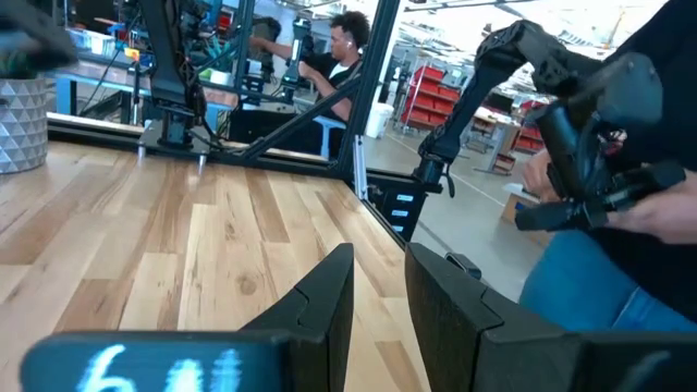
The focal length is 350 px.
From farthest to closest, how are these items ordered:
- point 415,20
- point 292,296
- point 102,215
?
point 415,20, point 102,215, point 292,296

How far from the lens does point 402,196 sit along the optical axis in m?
0.897

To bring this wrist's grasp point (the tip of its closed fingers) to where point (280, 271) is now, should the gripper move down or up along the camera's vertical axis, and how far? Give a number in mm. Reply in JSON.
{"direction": "down", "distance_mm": 69}

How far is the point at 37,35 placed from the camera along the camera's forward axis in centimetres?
19.0

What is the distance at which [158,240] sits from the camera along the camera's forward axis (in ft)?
1.392

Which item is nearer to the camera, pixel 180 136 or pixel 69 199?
pixel 69 199

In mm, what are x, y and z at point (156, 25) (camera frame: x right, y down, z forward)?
(-300, -267, 539)

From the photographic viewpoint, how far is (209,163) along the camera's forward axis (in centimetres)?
71.0

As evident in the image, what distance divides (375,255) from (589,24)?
16.478 ft

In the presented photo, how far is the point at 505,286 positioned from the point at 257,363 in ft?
8.701

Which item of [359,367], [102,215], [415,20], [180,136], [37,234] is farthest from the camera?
[415,20]

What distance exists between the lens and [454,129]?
0.823 metres

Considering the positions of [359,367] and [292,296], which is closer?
[292,296]

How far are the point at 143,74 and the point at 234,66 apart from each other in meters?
0.497

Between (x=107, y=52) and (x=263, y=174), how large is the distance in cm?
145.3

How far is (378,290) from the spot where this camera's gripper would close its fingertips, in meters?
0.349

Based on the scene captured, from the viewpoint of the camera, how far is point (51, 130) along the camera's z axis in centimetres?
61.8

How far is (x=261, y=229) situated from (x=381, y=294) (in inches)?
7.86

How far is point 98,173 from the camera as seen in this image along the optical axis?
0.546 metres

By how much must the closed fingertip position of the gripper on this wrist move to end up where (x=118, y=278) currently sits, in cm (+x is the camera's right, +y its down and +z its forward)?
(-24.0, 5.9, 23.6)

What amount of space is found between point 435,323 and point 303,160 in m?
0.777

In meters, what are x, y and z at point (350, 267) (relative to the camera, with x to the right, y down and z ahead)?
(0.000, 0.017, 0.088)

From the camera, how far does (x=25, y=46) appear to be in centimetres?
19.0

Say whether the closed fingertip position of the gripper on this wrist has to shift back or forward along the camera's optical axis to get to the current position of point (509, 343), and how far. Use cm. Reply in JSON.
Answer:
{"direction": "back", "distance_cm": 5.8}

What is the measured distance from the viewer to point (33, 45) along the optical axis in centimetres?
19.1

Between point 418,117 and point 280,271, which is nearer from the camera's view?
point 280,271

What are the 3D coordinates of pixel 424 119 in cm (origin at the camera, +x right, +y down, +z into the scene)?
(93.5, -101.4, 449.6)
